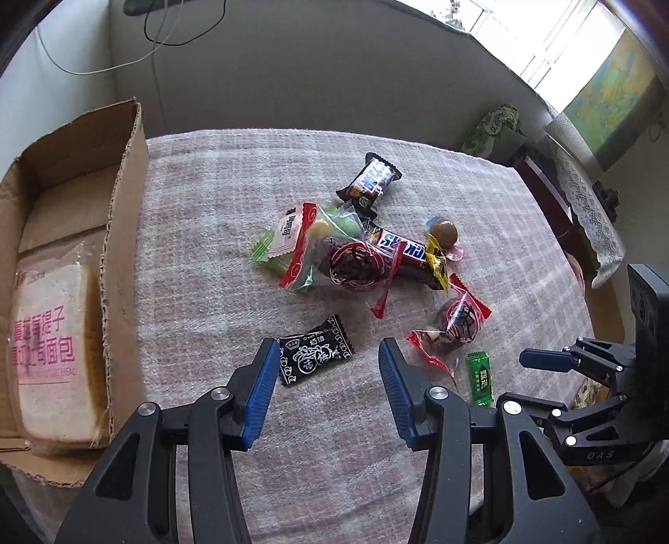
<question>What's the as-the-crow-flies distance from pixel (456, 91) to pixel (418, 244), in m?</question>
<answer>Approx. 0.754 m.</answer>
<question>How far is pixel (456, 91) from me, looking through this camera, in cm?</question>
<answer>Approx. 60.1 cm.</answer>
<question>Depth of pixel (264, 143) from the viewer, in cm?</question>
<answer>Approx. 22.5 cm.</answer>
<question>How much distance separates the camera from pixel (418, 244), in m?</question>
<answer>Approx. 0.197 m.</answer>
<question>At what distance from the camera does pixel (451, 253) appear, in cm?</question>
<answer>Approx. 22.7 cm.</answer>
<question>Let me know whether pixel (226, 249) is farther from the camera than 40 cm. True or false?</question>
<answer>False.</answer>
